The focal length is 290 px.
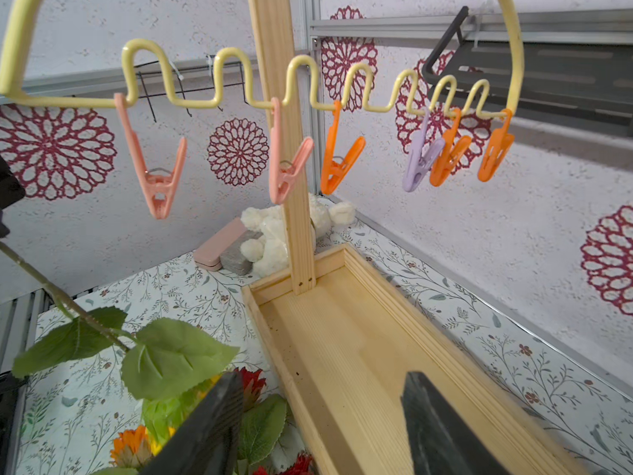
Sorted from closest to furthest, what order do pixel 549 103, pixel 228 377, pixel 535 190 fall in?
1. pixel 228 377
2. pixel 549 103
3. pixel 535 190

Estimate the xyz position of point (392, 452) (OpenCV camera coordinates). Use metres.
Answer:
(0.096, 0.252, 0.369)

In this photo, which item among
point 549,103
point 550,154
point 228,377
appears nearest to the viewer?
point 228,377

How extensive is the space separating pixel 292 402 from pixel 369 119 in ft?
1.913

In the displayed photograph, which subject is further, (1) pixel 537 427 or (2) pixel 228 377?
(1) pixel 537 427

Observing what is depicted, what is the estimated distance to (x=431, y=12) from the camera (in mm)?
474

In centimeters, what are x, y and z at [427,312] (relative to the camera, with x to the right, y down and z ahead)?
(21.2, 13.0, 54.2)

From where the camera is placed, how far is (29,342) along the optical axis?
53.7cm

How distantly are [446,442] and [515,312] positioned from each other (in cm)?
60.5

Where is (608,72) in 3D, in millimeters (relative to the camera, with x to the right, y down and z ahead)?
(318, -167, 297)

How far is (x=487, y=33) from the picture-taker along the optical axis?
1.288 ft

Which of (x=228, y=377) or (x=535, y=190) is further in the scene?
(x=535, y=190)

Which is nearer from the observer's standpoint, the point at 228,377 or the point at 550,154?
the point at 228,377

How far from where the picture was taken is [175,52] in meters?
0.591

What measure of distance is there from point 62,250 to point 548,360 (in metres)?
0.956

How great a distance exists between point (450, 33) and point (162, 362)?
20.10 inches

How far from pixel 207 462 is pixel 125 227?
75.7cm

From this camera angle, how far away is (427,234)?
672mm

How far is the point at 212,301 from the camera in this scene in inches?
23.14

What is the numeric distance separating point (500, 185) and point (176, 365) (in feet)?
1.772

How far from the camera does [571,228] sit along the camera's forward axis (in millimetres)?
431

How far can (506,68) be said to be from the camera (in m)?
0.371

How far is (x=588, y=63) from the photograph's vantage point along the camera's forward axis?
311 mm
